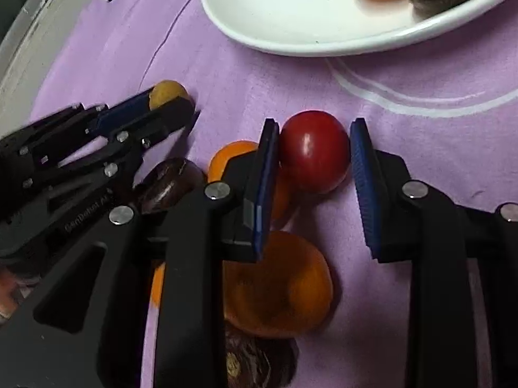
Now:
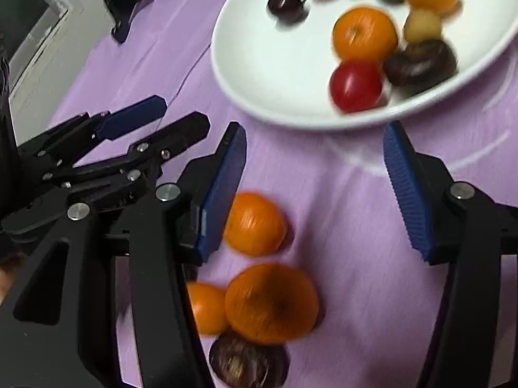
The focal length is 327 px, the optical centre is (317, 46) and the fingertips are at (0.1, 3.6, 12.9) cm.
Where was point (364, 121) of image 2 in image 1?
[385, 42]
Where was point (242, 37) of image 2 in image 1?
out of view
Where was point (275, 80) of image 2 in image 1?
[273, 7]
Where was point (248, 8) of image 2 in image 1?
out of view
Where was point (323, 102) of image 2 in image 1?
[332, 25]
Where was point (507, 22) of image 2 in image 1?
out of view
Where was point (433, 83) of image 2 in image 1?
out of view
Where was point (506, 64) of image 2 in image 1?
out of view
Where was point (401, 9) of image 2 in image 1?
out of view
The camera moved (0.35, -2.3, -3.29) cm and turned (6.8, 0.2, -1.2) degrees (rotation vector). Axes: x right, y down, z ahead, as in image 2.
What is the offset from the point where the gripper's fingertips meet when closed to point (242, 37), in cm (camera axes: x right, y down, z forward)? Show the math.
Same point in image 1: out of view, so can't triangulate
Depth by eye: about 27.7 cm
Right of the camera = (x - centre x) * depth / focal length = (242 - 317) * 27.7 / 327 = -6.4 cm
Down from the camera = (y - centre y) * depth / focal length = (37 - 46) * 27.7 / 327 = -0.8 cm
From the fingertips = (right, down, depth) - fingertips = (-6.4, -0.8, 27.7) - (0.1, 3.6, 12.9) = (-6.5, -4.4, 14.8) cm
Would the fingertips close on that exact spot? no
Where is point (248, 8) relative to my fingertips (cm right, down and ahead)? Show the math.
Same point in image 1: out of view, so can't triangulate
Depth by eye: about 30.1 cm
Right of the camera = (x - centre x) * depth / focal length = (248 - 317) * 30.1 / 327 = -6.4 cm
Down from the camera = (y - centre y) * depth / focal length = (8 - 46) * 30.1 / 327 = -3.5 cm
From the fingertips = (right, down, depth) - fingertips = (-6.4, -3.5, 30.1) - (0.1, 3.6, 12.9) = (-6.5, -7.1, 17.2) cm
Would the fingertips close on that exact spot? no
